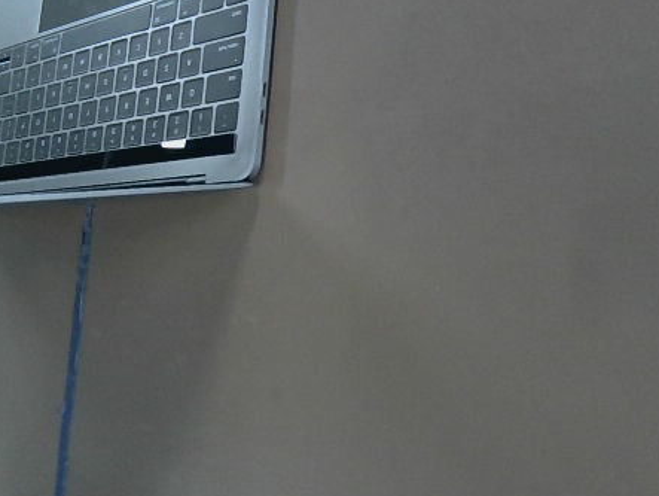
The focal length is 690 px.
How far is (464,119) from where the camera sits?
0.300 m

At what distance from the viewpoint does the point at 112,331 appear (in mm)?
410

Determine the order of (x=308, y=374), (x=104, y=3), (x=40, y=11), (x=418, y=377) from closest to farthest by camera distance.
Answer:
(x=418, y=377)
(x=308, y=374)
(x=104, y=3)
(x=40, y=11)

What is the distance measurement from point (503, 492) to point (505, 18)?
194 mm

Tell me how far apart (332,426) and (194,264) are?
0.403 ft

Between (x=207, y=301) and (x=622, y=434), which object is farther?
(x=207, y=301)

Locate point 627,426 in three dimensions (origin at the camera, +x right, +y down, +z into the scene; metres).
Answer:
(0.105, 0.063, 0.249)

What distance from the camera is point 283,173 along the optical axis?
1.158ft

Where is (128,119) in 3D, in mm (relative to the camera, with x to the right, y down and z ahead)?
(-124, -79, 417)

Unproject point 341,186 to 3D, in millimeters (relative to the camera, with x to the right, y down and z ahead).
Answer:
(6, -29, 332)

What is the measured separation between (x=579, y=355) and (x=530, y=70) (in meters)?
0.117

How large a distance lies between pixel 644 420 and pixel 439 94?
156 millimetres

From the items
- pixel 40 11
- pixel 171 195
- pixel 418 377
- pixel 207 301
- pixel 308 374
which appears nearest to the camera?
pixel 418 377

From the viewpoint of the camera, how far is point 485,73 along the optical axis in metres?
0.298

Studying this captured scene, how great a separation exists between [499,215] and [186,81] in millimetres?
202

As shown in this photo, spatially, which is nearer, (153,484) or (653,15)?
(653,15)

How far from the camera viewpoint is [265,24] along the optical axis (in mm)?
361

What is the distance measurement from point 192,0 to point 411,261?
21.3 centimetres

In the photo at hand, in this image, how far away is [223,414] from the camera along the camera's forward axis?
0.352 metres

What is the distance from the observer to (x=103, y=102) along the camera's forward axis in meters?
0.433

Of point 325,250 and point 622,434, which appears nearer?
point 622,434

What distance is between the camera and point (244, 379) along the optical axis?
0.348m

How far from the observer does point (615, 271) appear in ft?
0.847
